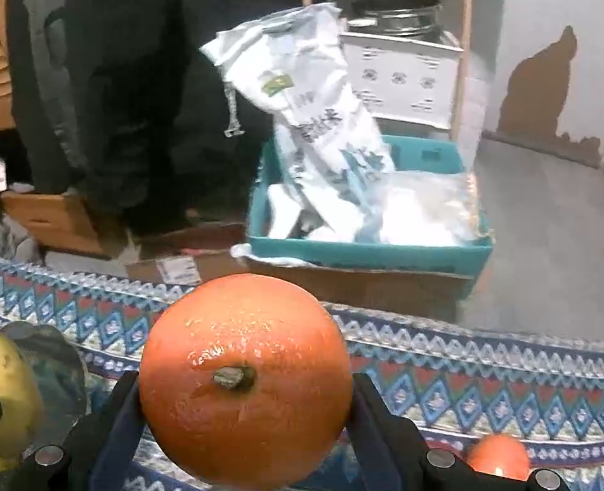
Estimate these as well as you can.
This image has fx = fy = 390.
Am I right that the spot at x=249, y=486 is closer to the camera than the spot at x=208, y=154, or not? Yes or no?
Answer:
yes
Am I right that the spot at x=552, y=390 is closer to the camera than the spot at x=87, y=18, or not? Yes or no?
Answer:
yes
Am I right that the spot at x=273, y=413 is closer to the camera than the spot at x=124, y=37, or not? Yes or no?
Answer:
yes
